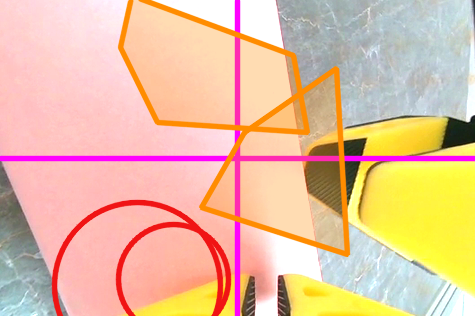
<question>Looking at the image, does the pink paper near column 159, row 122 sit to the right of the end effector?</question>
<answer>no</answer>
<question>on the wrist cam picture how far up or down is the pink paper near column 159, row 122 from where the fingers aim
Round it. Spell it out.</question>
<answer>up four centimetres</answer>
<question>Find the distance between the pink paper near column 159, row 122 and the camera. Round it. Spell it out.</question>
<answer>nine centimetres</answer>
